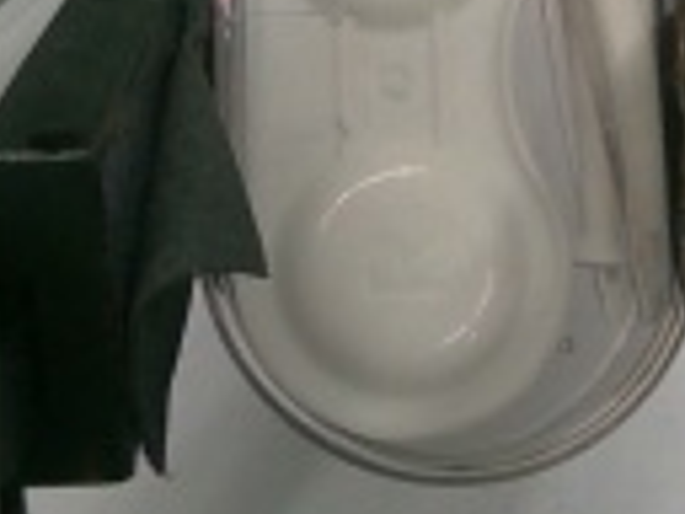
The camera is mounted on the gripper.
Determine whether the surface at (602, 334) is located at a distance greater than 4.1 cm from the camera.
[1] No
[2] Yes
[2] Yes
How much distance separates the camera from the surface at (676, 56)?
[1] 17.9 cm
[2] 4.9 cm
[3] 9.4 cm
[4] 34.1 cm
[3] 9.4 cm
Distance of the surface at (618, 29) from the lens?
[1] 9.0 cm
[2] 5.2 cm
[3] 3.0 cm
[1] 9.0 cm
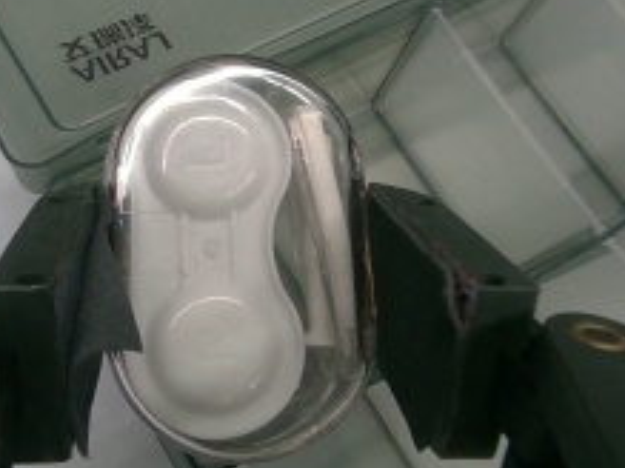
Determine whether the surface at (67, 192) is located at a distance greater than 7 cm from the camera.
[1] No
[2] Yes
[2] Yes
How much distance separates the camera from the surface at (438, 15)?
[1] 15.0 cm
[2] 28.1 cm
[3] 8.0 cm
[1] 15.0 cm
Distance of the surface at (560, 326) from the lens?
[1] 11.9 cm
[2] 8.1 cm
[3] 25.7 cm
[4] 17.5 cm
[2] 8.1 cm
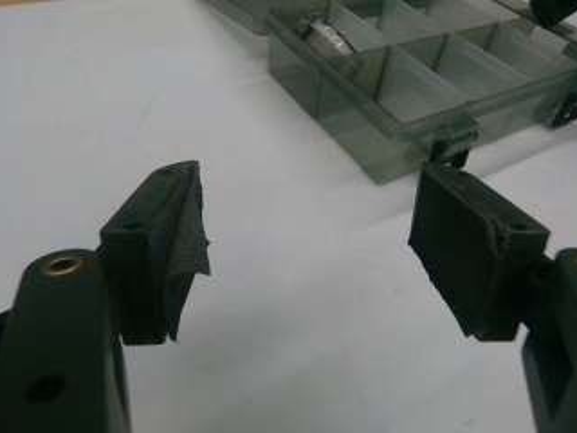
Determine whether the surface at (294, 340) is located at a distance greater than 9 cm from the camera.
[1] Yes
[2] No
[1] Yes
How much distance separates the camera from the surface at (96, 165)?
[1] 36.2 cm
[2] 20.2 cm
[2] 20.2 cm
Distance of the surface at (166, 356) from the lens?
[1] 46.7 cm
[2] 14.3 cm
[3] 25.8 cm
[2] 14.3 cm
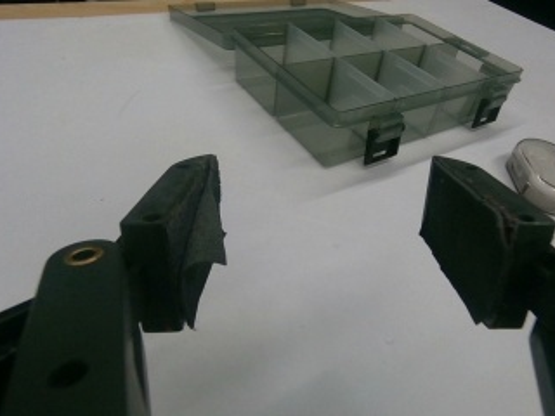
Determine whether the surface at (111, 229) is located at a distance greater than 40 cm from the camera.
[1] Yes
[2] No
[2] No
How much distance separates the camera from the surface at (316, 70)?
[1] 13.4 cm
[2] 50.9 cm
[3] 26.1 cm
[3] 26.1 cm
Distance of the surface at (368, 276) from the lens?
[1] 29.6 cm
[2] 18.1 cm
[3] 11.0 cm
[2] 18.1 cm
